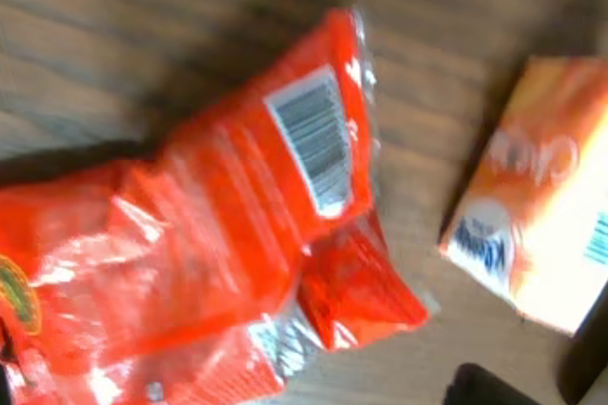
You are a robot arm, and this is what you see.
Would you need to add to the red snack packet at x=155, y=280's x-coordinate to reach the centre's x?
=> Yes
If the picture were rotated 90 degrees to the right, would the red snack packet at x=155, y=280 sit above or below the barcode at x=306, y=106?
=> Above
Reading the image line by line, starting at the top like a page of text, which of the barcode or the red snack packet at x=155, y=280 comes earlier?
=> The barcode
